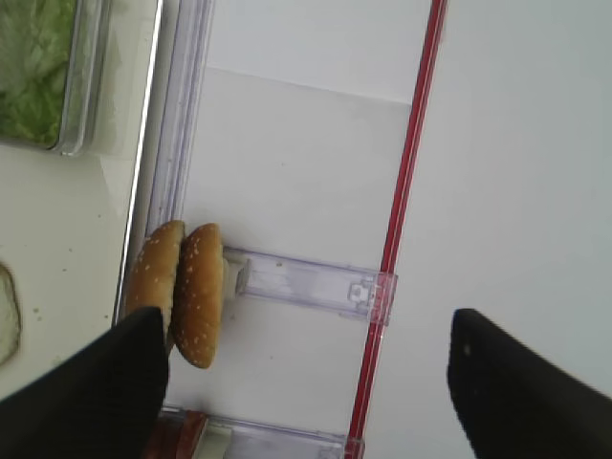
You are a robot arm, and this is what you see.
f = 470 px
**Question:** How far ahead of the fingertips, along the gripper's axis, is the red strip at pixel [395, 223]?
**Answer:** Still 220 mm.

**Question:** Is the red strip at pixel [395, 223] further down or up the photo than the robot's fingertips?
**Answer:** In the photo, the red strip at pixel [395, 223] appears further up.

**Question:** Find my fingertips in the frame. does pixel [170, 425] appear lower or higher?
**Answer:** Pixel [170, 425] is lower in the frame.

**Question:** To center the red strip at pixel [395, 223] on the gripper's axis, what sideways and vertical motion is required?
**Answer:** Go 66 mm right and 59 mm down.

